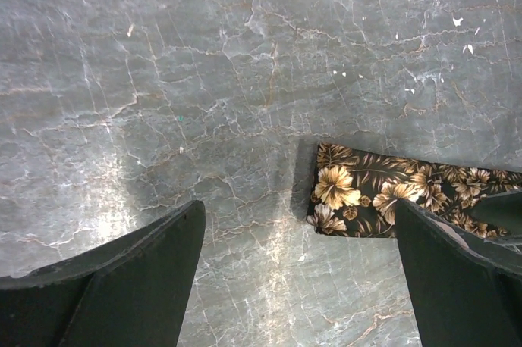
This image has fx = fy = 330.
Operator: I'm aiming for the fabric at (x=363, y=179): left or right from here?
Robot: Going by the photo, right.
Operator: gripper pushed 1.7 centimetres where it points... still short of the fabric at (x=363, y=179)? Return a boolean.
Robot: true
